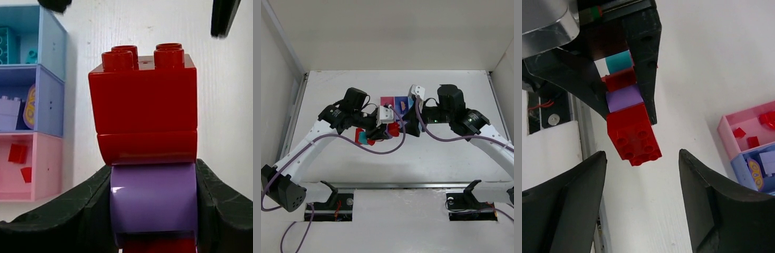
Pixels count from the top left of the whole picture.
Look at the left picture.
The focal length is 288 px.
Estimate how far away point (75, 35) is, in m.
0.40
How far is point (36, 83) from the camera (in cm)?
31.1
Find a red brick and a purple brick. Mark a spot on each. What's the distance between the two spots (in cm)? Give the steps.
Red brick: at (144, 103), depth ≈ 8.7 cm
Purple brick: at (153, 205), depth ≈ 10.1 cm
Offset in the image plane ≈ 3.5 cm
Depth offset = 10.1 - 8.7 = 1.4 cm
Straight-line distance = √(offset in the image plane² + depth offset²) = √(3.5² + 1.4²) = 3.8 cm
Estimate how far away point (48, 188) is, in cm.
33.3
